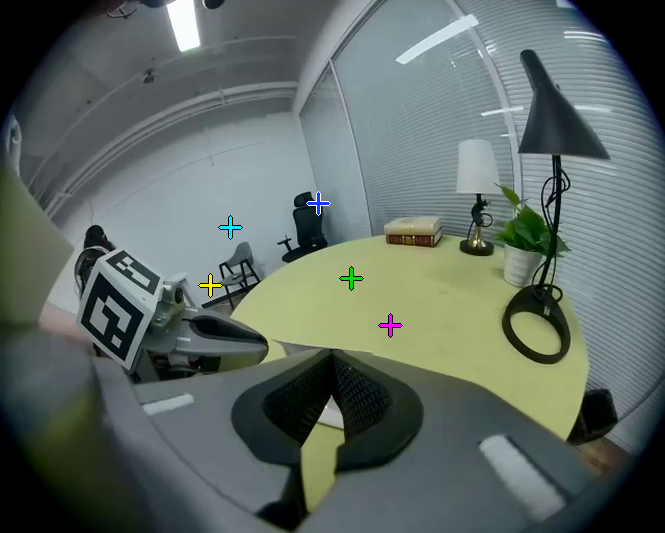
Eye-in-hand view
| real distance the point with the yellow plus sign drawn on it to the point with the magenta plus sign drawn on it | 271 centimeters |
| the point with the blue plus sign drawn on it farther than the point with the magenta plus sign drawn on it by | 173 centimeters |
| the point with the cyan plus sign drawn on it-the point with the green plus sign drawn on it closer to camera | the point with the green plus sign drawn on it |
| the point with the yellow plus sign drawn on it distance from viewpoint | 208 centimeters |
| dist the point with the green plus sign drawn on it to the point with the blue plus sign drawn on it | 179 centimeters |
